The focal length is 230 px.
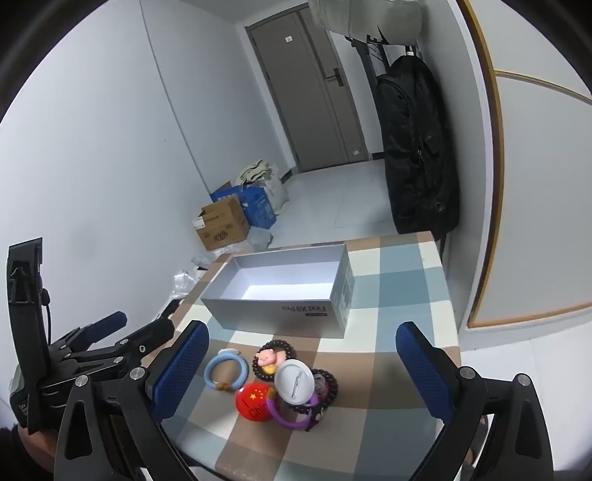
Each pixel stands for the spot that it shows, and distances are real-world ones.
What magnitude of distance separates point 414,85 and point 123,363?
0.563 meters

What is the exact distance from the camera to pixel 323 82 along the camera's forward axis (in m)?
1.992

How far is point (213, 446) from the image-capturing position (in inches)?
5.97

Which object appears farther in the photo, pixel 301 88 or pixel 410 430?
pixel 301 88

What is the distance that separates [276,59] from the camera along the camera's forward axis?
1942 mm

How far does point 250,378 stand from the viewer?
223 mm

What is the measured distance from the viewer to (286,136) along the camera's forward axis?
2.458m

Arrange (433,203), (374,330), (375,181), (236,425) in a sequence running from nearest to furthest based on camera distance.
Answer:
1. (236,425)
2. (374,330)
3. (433,203)
4. (375,181)

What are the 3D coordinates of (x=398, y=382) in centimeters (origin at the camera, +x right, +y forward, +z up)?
(9.3, 16.6, -12.8)

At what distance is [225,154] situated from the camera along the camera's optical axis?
164.4 cm

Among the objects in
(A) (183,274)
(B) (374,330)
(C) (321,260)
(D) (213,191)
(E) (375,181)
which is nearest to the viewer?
(B) (374,330)

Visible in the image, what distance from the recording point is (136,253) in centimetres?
94.3

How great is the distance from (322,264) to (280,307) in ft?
0.319

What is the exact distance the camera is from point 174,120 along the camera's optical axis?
1.172 m

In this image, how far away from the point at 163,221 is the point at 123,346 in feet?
3.913

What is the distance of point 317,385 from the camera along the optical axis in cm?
18.0

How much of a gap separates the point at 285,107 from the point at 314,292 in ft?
8.232

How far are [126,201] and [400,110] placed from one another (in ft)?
3.802

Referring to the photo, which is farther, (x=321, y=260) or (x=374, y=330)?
(x=321, y=260)

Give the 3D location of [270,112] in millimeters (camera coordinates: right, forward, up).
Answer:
(-293, 2310, 1448)

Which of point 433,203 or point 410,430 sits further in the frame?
point 433,203

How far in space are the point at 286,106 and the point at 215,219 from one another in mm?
1762

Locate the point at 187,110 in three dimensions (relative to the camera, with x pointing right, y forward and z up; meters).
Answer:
(-0.733, 1.263, 0.892)
